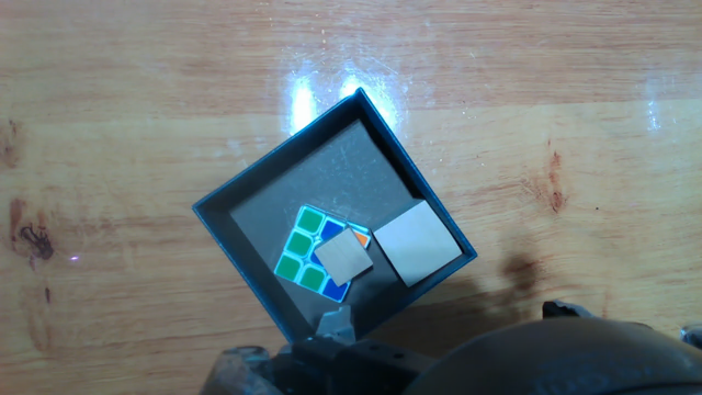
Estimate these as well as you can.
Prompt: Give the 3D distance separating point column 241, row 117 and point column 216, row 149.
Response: The segment joining point column 241, row 117 and point column 216, row 149 has a length of 0.035 m.

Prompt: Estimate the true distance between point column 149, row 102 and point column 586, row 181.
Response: The real-world distance between point column 149, row 102 and point column 586, row 181 is approximately 0.377 m.

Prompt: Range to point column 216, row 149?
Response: Point column 216, row 149 lies at roughly 0.425 m from the camera.

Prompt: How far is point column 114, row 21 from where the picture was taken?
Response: Point column 114, row 21 lies at roughly 0.422 m from the camera.

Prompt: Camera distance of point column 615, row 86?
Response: Judging by eye, point column 615, row 86 is 0.421 m from the camera.

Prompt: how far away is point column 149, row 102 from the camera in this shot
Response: Point column 149, row 102 sits 0.424 m from the camera.

